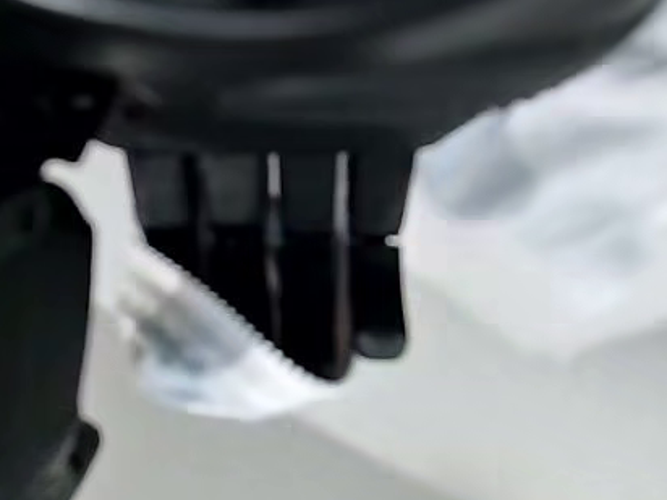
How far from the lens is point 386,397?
47.5 cm

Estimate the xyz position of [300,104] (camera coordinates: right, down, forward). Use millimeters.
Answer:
(-5, -19, 66)

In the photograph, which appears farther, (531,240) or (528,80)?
(531,240)

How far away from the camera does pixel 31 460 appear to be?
0.264 ft

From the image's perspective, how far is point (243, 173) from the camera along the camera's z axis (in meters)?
0.11

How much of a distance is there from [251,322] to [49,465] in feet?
0.17

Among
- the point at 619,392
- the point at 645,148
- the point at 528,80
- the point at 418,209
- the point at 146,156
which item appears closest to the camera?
the point at 528,80

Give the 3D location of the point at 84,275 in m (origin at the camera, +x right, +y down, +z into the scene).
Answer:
(-0.041, 0.004, 0.077)

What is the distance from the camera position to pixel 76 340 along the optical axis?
0.08 meters

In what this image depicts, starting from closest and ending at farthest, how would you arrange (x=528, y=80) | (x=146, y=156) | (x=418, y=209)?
(x=528, y=80) → (x=146, y=156) → (x=418, y=209)

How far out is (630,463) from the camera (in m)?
0.41

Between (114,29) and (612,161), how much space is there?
0.21 m

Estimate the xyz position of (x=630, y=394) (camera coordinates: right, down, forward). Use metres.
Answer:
(0.234, 0.115, 0.408)

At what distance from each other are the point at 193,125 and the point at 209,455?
0.56m

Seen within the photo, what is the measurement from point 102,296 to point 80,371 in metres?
0.53

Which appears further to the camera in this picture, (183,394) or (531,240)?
(531,240)

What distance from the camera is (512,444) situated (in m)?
0.44

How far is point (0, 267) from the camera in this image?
0.06 meters

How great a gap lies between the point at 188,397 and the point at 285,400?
2.4 cm

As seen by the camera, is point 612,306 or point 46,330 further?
point 612,306

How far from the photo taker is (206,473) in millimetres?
549

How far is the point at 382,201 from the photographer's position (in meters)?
0.11
